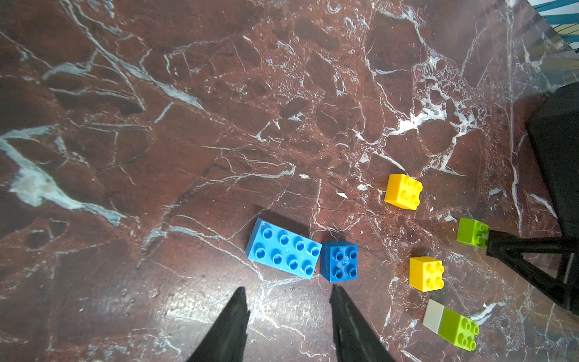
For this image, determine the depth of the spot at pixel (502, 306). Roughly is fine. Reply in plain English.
That's 0.32 metres.
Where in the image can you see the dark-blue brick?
(340, 261)
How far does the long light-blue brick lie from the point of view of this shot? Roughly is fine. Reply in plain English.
Roughly 0.18 metres.
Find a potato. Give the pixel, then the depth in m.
The camera can't see the potato from here.
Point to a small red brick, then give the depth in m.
I don't see a small red brick.
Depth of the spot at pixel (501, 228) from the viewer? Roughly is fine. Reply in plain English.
It's 0.33 metres away.
